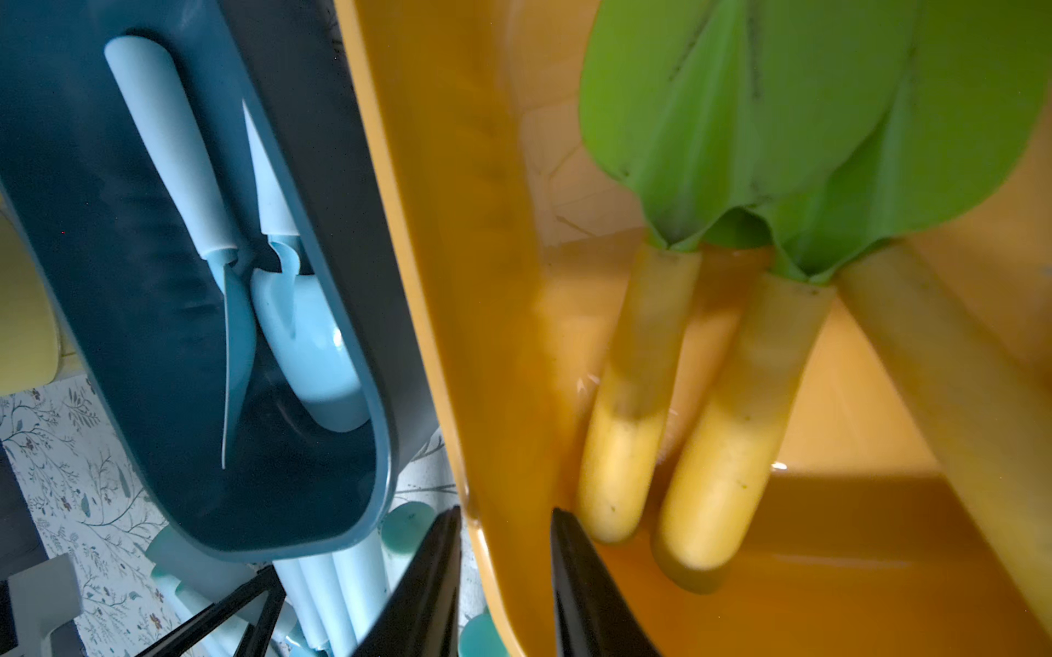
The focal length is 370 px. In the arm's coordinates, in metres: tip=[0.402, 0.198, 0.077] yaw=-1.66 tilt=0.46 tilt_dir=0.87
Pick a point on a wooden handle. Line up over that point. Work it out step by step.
Wooden handle: pixel (630, 414)
Going straight down, the gripper lands at: (558, 445)
Error right in the image ≈ 0.025 m
Error up in the image ≈ 0.021 m
Image right, in the arm's axes = (cos(yaw), sin(yaw)) = (cos(-1.66), sin(-1.66)) = (-0.089, -0.996)
Image up, in the arm's axes = (-sin(yaw), cos(yaw)) = (0.996, -0.089)
Move = error right × image right + error up × image up = 0.025 × (-0.089, -0.996) + 0.021 × (0.996, -0.089) = (0.019, -0.027) m
New position = tip + move = (0.402, 0.198) + (0.019, -0.027) = (0.421, 0.171) m
Distance to move = √(0.019² + (-0.027)²) = 0.033 m
Lined up already (within 0.02 m)? 0.033 ≥ 0.02, so no
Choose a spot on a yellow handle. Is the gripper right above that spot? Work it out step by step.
Yellow handle: pixel (721, 473)
Going straight down, the gripper lands at: (558, 445)
Error right in the image ≈ 0.052 m
Error up in the image ≈ 0.008 m, after correcting for the viewing angle (in raw pixels, the point is below the landing spot)
Image right, in the arm's axes = (cos(yaw), sin(yaw)) = (cos(-1.66), sin(-1.66)) = (-0.089, -0.996)
Image up, in the arm's axes = (-sin(yaw), cos(yaw)) = (0.996, -0.089)
Move = error right × image right + error up × image up = 0.052 × (-0.089, -0.996) + 0.008 × (0.996, -0.089) = (0.003, -0.053) m
New position = tip + move = (0.402, 0.198) + (0.003, -0.053) = (0.405, 0.145) m
Distance to move = √(0.003² + (-0.053)²) = 0.053 m
Lined up (within 0.02 m)? 0.053 ≥ 0.02, so no
